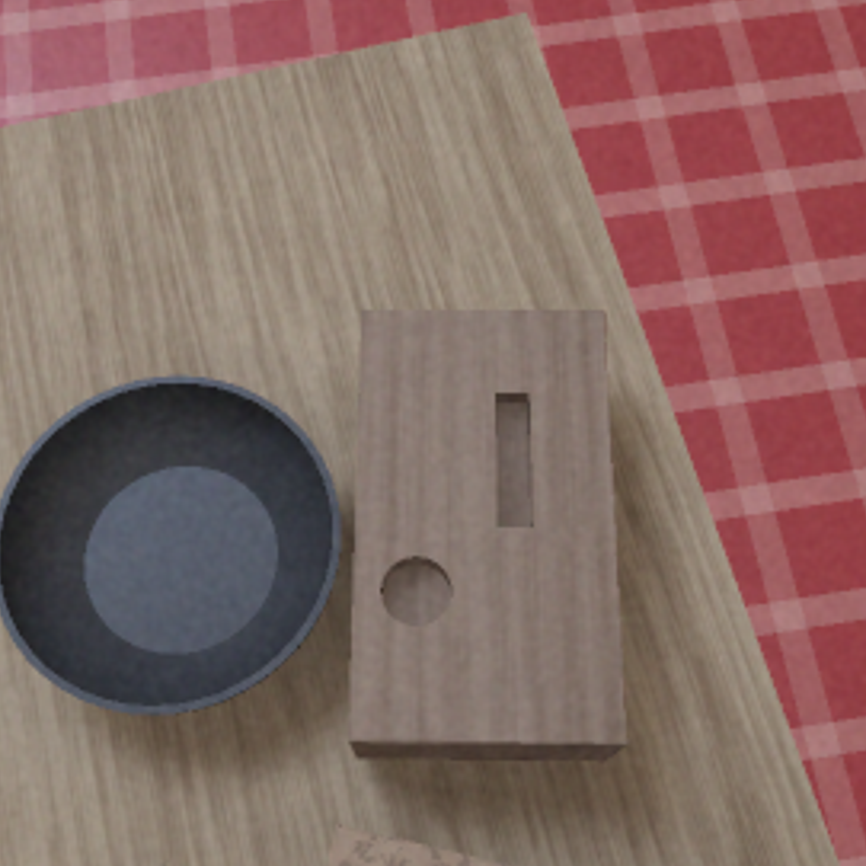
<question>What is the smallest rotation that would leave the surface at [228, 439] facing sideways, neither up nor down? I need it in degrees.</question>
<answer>49</answer>
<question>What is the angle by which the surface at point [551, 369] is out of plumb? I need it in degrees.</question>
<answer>90</answer>
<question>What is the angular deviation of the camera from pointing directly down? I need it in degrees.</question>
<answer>21</answer>
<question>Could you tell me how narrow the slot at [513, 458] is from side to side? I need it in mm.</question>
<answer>9</answer>
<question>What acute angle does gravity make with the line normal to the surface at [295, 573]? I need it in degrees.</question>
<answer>38</answer>
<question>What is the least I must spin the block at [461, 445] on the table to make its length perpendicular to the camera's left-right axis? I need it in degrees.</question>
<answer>1</answer>
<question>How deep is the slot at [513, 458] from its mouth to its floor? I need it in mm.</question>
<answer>7</answer>
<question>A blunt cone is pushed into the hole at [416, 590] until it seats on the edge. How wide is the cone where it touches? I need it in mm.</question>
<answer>18</answer>
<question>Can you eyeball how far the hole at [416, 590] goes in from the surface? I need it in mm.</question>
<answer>8</answer>
